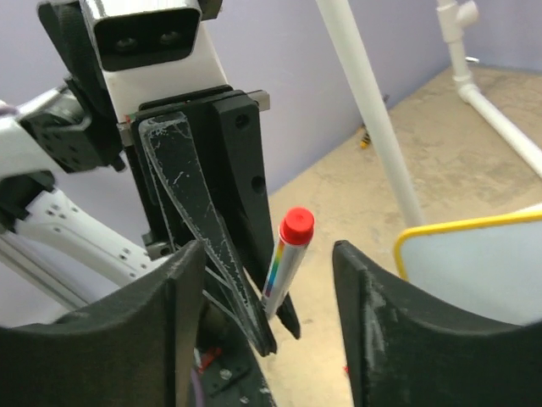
Right now, the whiteboard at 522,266 is 0.21 metres from the gripper tips.
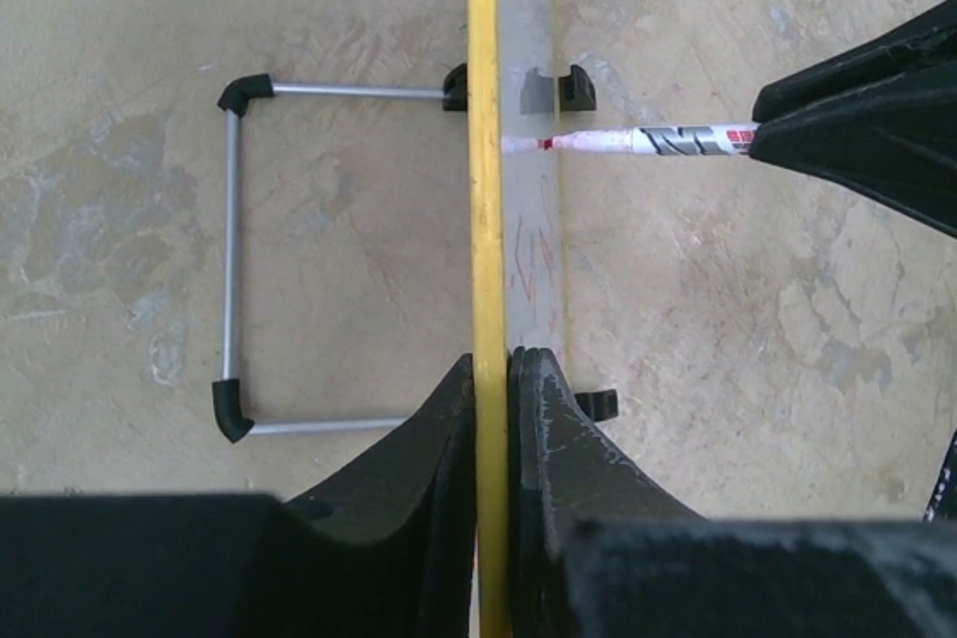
Right now, the marker is 0.12 metres from the gripper tips.
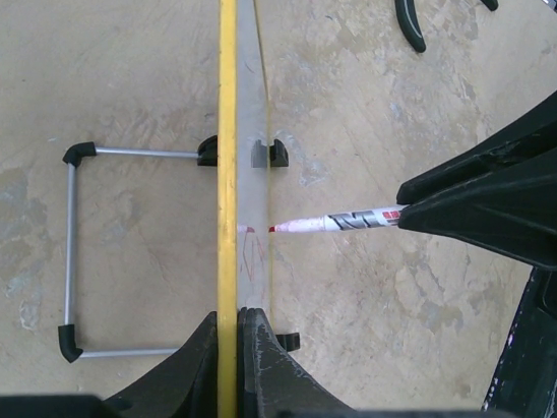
Right now, the marker at 375,218 is 0.11 metres from the gripper tips.
